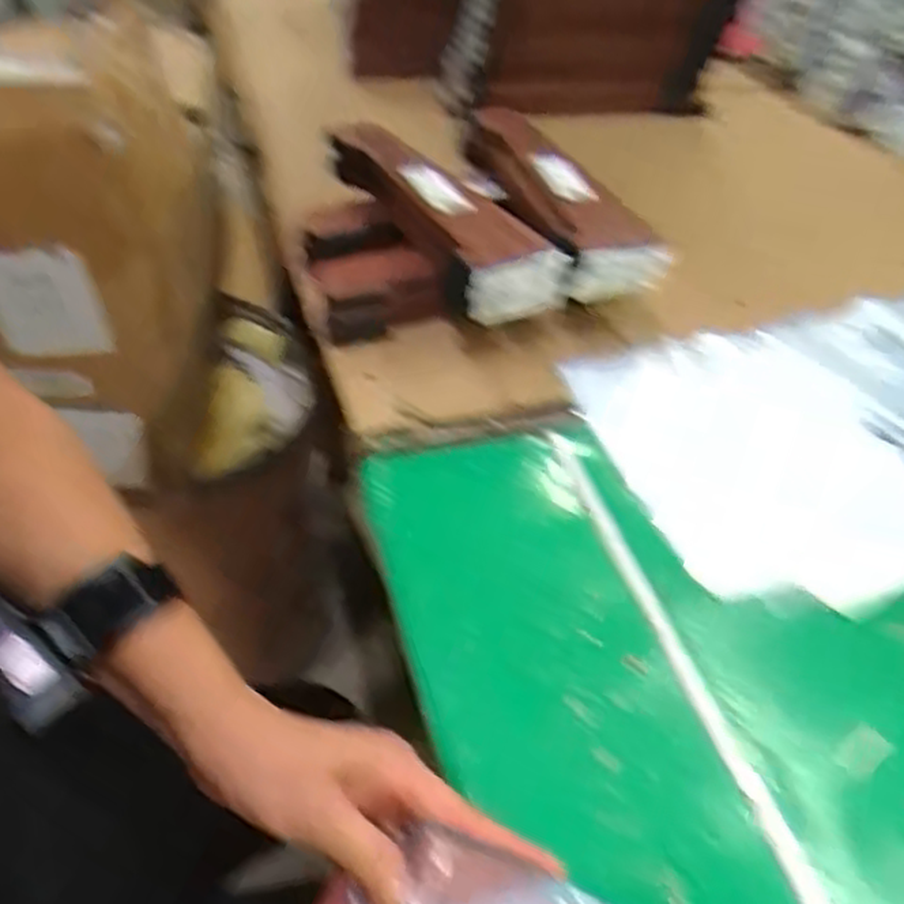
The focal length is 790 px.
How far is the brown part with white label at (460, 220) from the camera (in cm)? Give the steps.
Opposite edges: (328, 140), (563, 298)
Real size ≈ 26.4 cm
Size in pixels = √((563 - 328)² + (298 - 140)²) = 283 px
Depth = focal length · real size / size in pixels = 790 · 26.4 / 283 = 73.7 cm
